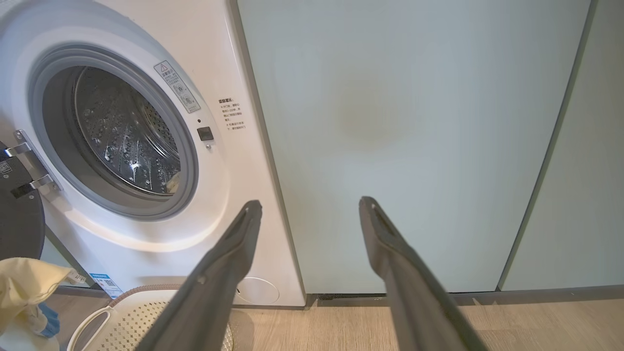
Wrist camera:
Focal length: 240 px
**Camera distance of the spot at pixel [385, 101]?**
approximately 0.329 metres

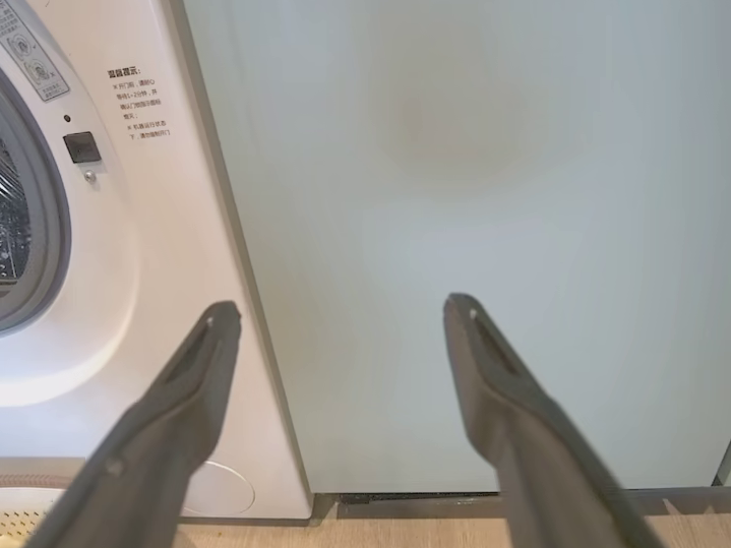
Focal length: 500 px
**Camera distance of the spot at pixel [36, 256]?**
approximately 0.416 metres

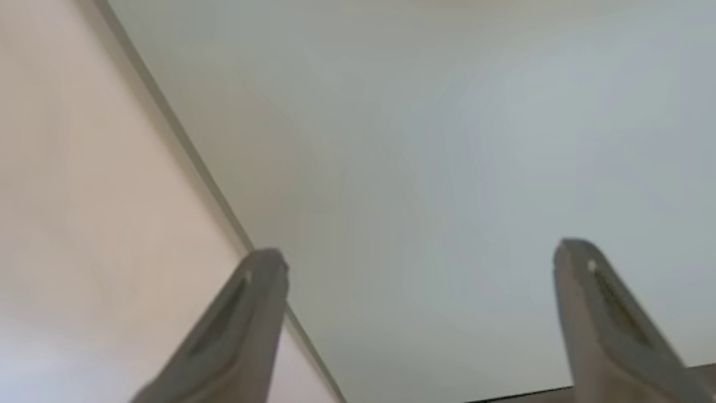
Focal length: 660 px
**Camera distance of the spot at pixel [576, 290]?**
approximately 0.092 metres

